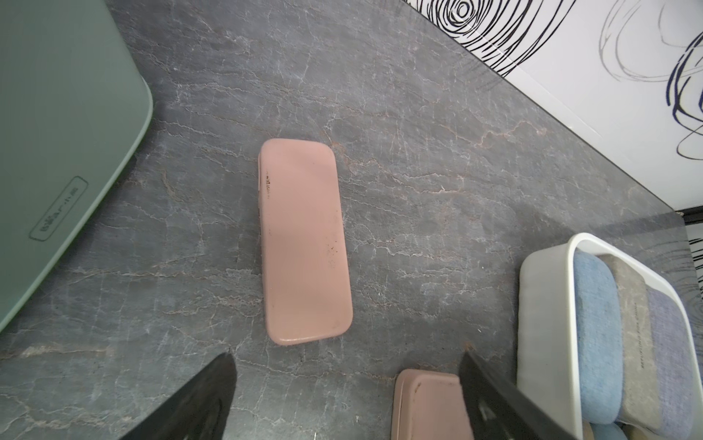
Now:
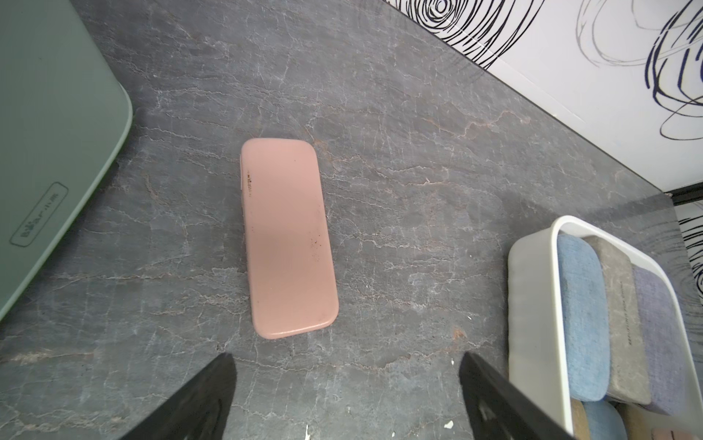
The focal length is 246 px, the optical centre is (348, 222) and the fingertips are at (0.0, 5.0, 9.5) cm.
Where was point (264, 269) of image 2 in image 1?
[279, 272]
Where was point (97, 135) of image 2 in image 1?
[118, 128]
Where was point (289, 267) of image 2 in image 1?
[304, 272]
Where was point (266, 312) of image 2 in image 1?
[280, 316]
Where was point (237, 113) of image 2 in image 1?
[255, 111]
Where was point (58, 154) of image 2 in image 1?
[80, 148]
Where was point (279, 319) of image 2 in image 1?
[293, 324]
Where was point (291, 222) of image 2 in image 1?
[308, 226]
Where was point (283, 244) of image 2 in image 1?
[299, 247]
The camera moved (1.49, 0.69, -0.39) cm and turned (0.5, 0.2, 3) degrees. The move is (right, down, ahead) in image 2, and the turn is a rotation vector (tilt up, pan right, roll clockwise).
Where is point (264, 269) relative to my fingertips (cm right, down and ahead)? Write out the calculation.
Same point in image 1: (279, 272)
Lens distortion: small
Without the rotation = (279, 272) rotated by (-0.5, -0.2, -3) degrees = (281, 278)
Shift in x = 281 - 264 = 17 px
Pixels from centre = 281 - 348 = -67 px
Depth = (focal length * move right - pixels from centre * move ahead) / shift = (246 * 1.49 - (-67) * (-0.39)) / 17 = (366.54 - 26.13) / 17 = 340.41 / 17 = 20.0 cm
Right of the camera ~ -6.9 cm
Down from the camera ~ 3.6 cm
From the fingertips = (right, down, depth) - fingertips = (-6.9, 3.6, 20.0) - (0.0, 5.0, 9.5) = (-6.9, -1.4, 10.5) cm
Between the fingers? no
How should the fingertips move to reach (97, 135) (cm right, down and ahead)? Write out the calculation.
Same point in image 1: (118, 128)
Lens distortion: small
Without the rotation = (118, 128) rotated by (-0.5, -0.2, -3) degrees = (113, 142)
Shift in x = 113 - 97 = 16 px
Pixels from centre = 113 - 348 = -235 px
Depth = (focal length * move right - pixels from centre * move ahead) / shift = (246 * 1.49 - (-235) * (-0.39)) / 16 = (366.54 - 91.65) / 16 = 274.89 / 16 = 17.2 cm
Right of the camera ~ -17.6 cm
Down from the camera ~ -5.7 cm
From the fingertips = (right, down, depth) - fingertips = (-17.6, -5.7, 17.2) - (0.0, 5.0, 9.5) = (-17.6, -10.7, 7.7) cm
Between the fingers? no
